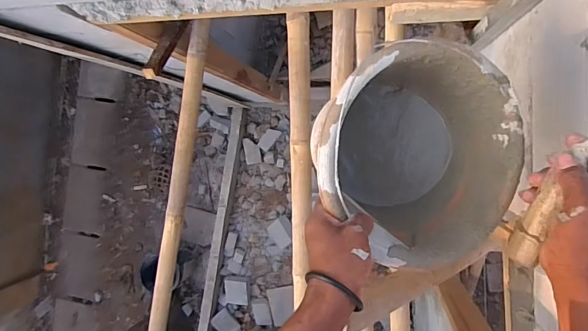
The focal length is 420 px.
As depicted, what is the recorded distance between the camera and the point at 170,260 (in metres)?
1.38

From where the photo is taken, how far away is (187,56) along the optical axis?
1.33 m

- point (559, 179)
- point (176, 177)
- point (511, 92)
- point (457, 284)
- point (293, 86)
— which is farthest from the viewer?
point (457, 284)

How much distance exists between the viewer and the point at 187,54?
134.4 centimetres

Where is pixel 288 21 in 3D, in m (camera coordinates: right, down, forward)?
(-0.015, -0.392, 1.141)

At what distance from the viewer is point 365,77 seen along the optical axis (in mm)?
415

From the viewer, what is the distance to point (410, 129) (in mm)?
588

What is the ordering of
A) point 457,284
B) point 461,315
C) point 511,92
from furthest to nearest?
point 457,284 → point 461,315 → point 511,92

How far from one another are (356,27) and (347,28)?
0.03 metres

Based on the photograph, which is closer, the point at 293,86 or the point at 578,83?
the point at 578,83

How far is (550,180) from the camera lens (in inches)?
16.32

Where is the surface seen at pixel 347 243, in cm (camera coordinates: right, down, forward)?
(5.1, 7.5, 40.2)

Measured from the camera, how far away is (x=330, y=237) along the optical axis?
40.5cm

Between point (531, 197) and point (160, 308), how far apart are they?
1257 millimetres

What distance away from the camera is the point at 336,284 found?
0.39 metres

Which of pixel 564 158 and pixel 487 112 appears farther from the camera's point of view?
pixel 487 112

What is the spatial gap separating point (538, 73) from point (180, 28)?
946 millimetres

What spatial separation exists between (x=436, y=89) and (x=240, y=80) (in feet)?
5.18

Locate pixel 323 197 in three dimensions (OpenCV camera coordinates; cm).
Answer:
(3.0, 3.3, 43.2)

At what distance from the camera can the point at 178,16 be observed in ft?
3.01

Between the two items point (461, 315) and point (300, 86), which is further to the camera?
point (461, 315)

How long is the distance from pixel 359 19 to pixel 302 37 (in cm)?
15.5

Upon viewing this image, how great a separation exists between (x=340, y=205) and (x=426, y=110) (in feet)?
0.76
